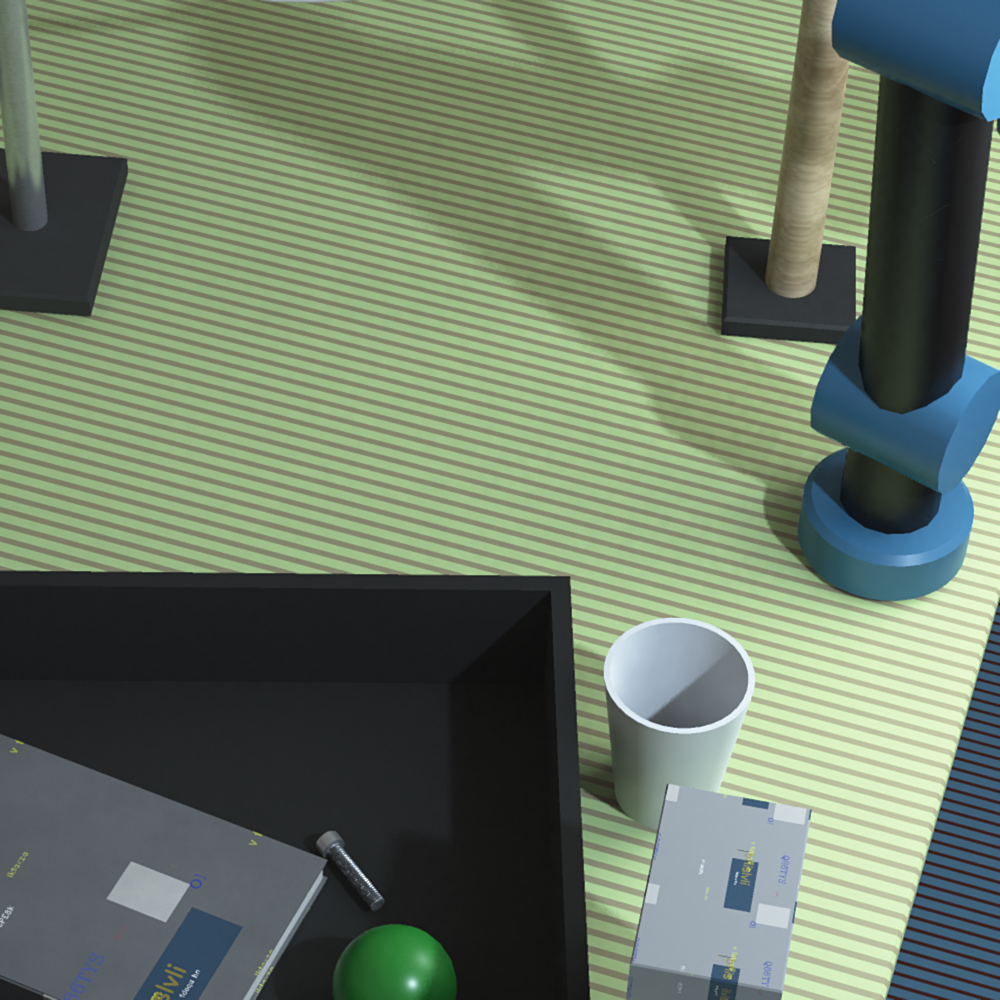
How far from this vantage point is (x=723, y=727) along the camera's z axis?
4.540 feet

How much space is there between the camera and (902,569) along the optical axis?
1.537 meters

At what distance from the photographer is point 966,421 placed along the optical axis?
1478 millimetres

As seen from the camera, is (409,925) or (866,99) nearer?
(409,925)

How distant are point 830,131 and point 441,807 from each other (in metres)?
0.443

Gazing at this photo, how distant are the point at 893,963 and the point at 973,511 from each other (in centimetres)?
27.7

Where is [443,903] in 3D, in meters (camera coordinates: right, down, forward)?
(-0.027, 0.193, 1.410)

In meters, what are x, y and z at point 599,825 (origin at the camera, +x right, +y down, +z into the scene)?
(0.049, 0.160, 1.450)

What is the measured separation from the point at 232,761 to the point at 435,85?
554 mm

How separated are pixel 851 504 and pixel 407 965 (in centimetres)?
38.1

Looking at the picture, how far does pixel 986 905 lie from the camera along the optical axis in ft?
7.241

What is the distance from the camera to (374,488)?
5.260 ft

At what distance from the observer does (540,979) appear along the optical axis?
1382mm

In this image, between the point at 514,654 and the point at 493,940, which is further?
the point at 514,654

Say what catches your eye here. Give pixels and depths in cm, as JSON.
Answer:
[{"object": "bolt", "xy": [348, 868], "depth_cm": 141.1}]

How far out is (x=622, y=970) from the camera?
4.564ft

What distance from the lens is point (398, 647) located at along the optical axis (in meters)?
1.484

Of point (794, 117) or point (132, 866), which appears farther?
point (794, 117)
